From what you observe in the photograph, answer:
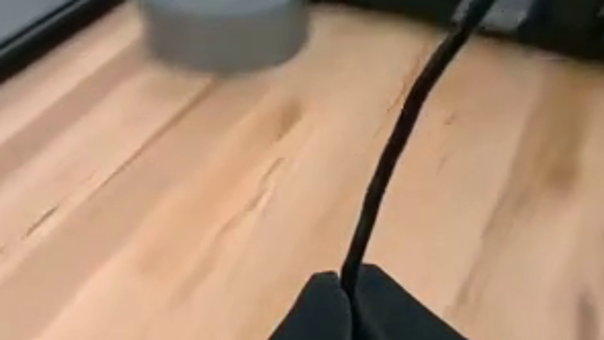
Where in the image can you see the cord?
(347, 275)

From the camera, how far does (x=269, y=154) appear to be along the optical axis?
430 mm

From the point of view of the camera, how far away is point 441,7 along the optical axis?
1.804ft

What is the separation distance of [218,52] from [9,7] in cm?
189.0

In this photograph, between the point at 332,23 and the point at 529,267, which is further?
the point at 332,23

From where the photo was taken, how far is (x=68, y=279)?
1.144 feet

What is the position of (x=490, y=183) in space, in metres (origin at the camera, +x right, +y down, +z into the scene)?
(0.115, 0.008, 0.411)

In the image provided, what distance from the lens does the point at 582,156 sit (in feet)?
1.415

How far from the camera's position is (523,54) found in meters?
0.524

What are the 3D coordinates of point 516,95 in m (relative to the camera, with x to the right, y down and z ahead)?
(0.154, -0.053, 0.483)

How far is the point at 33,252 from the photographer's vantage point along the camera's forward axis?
362mm

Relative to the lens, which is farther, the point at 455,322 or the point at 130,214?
the point at 130,214

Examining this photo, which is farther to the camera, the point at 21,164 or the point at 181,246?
the point at 21,164

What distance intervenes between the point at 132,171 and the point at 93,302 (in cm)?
10.4

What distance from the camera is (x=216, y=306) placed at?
1.106ft

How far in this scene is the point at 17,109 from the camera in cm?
46.5

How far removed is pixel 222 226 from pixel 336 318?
30.2cm

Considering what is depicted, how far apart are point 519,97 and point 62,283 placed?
1.088 feet
